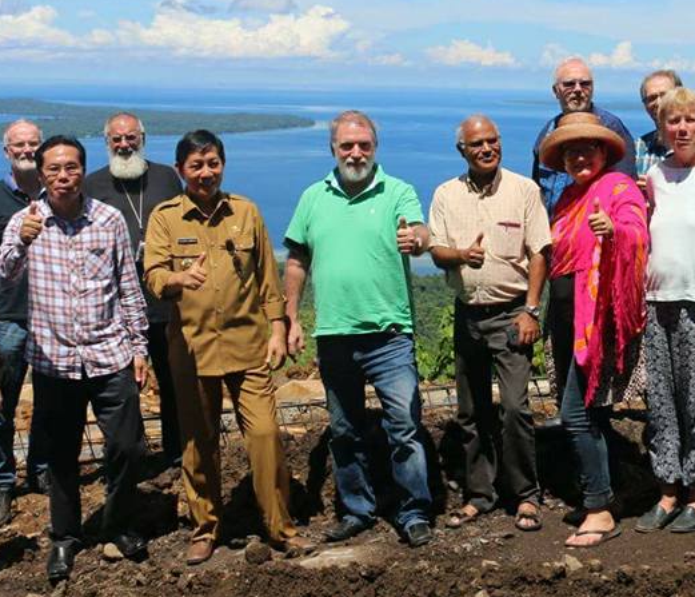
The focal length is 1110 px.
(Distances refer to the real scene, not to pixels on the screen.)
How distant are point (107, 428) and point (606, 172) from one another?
270 cm

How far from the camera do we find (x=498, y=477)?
6.00 m

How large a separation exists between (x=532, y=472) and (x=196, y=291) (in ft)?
6.41

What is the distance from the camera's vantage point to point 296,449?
6.71 meters

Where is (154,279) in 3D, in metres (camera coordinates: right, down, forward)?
(-0.92, -0.09, 5.27)

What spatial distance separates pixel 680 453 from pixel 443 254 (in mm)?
1510

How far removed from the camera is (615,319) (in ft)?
17.2

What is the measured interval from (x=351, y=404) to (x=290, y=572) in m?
0.84

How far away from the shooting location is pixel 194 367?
17.7ft

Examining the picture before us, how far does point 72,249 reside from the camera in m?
5.20

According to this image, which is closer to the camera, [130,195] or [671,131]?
[671,131]

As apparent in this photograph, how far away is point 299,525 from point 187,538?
605 millimetres

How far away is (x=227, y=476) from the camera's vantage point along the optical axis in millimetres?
6499

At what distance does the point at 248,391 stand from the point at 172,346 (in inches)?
17.1

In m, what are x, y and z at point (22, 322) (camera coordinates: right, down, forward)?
(-1.75, 0.13, 5.96)

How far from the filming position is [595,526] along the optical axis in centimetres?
551

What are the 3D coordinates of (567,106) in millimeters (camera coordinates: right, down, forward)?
(1213, -1059, 6108)

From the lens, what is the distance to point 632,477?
628cm

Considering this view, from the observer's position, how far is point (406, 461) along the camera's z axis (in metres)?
5.60
